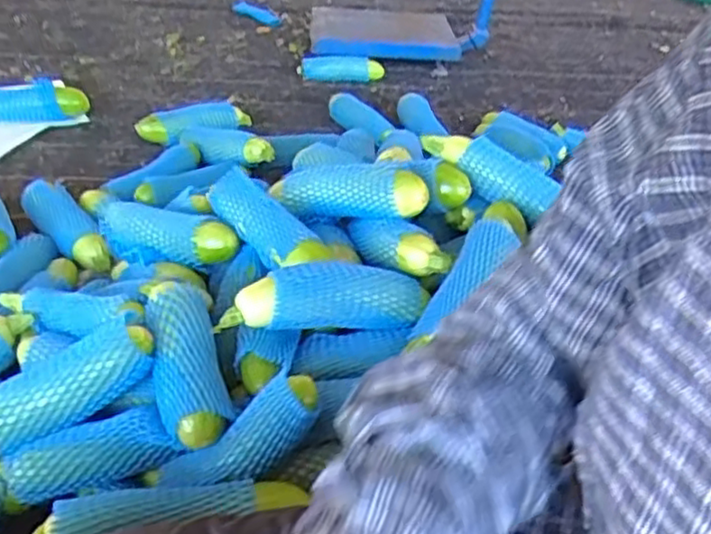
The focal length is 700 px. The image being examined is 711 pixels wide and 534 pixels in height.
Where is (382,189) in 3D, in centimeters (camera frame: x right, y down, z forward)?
(3.3, -9.6, 87.5)

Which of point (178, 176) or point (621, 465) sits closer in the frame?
point (621, 465)

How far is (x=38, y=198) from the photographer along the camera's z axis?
1127mm

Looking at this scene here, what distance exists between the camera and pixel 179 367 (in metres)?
0.697

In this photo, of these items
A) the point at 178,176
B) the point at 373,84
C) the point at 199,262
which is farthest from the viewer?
the point at 373,84

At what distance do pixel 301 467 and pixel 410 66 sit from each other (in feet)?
4.644

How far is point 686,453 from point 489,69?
189.5 centimetres

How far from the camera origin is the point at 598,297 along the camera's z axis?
1.053 feet

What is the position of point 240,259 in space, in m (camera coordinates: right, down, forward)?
(-0.145, -0.010, 0.886)

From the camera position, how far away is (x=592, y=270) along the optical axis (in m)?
0.318

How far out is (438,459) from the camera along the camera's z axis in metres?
0.326

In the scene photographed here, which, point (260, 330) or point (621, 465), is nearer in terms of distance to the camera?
point (621, 465)

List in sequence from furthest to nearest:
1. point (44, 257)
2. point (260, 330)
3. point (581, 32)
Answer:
1. point (581, 32)
2. point (44, 257)
3. point (260, 330)

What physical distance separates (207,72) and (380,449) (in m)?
1.623

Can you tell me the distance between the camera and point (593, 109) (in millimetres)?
1850

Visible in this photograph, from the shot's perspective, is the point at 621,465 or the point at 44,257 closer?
the point at 621,465

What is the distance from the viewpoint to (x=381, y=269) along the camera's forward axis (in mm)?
812

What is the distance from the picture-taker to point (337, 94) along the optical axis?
5.592 feet

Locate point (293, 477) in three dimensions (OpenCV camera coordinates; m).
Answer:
(-0.063, 0.215, 0.717)

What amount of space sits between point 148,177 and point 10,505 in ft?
2.090

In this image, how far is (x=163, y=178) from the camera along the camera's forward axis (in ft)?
3.906

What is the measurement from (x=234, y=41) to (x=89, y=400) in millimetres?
1531

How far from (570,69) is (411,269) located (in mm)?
1427
